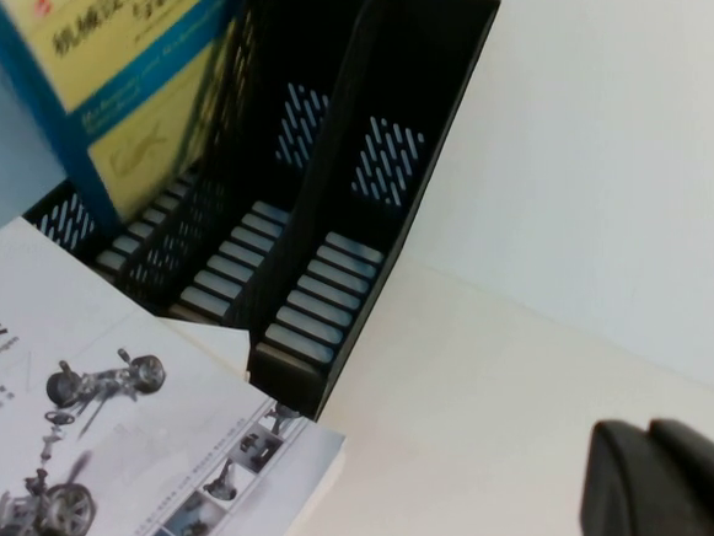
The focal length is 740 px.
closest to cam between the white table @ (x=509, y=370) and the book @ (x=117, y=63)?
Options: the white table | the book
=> the book
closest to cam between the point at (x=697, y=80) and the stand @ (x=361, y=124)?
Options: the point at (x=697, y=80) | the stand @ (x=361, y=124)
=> the point at (x=697, y=80)
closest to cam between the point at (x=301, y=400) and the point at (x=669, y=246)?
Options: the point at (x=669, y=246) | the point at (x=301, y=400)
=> the point at (x=301, y=400)
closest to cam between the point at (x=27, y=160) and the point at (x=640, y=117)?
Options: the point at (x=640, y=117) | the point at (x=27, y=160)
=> the point at (x=640, y=117)
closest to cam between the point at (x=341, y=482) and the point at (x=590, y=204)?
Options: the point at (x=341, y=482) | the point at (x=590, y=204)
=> the point at (x=341, y=482)
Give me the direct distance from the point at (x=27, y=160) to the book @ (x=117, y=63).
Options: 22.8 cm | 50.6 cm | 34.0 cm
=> 22.8 cm
